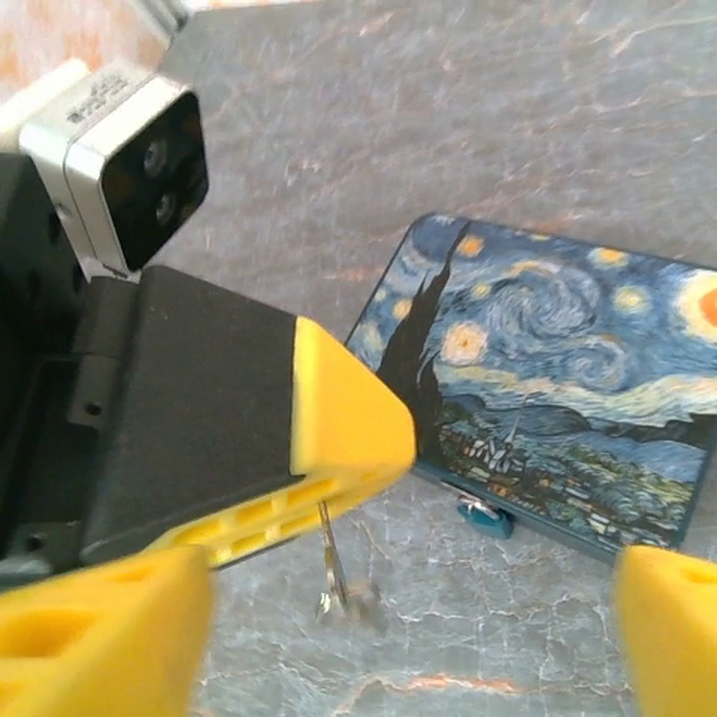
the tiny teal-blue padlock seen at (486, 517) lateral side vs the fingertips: Right.
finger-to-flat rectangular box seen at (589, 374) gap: 17 cm.
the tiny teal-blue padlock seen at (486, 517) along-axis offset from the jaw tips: 15 cm.
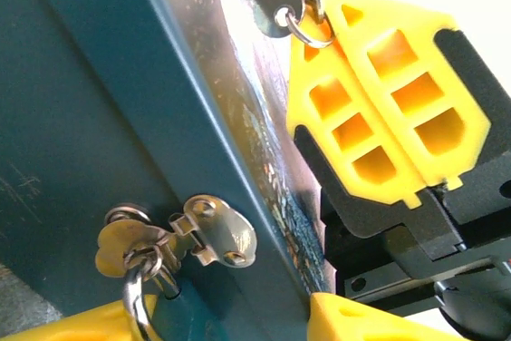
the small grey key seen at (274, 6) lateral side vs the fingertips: Right.
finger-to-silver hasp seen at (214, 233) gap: 3 cm.
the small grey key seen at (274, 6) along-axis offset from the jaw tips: 4 cm.
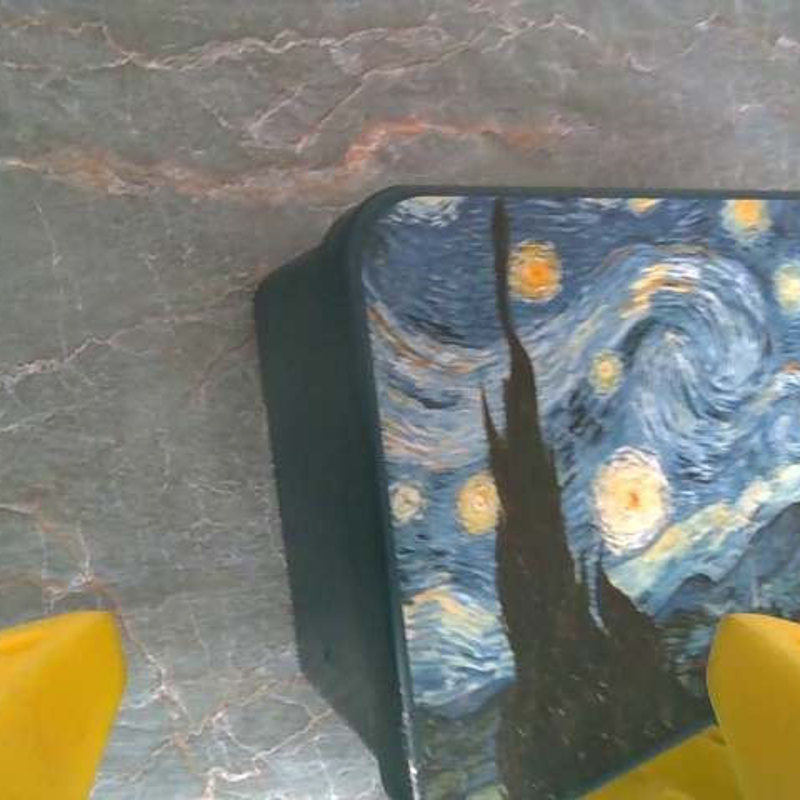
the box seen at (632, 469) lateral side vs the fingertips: Right.
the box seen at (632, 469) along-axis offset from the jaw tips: 5 cm.
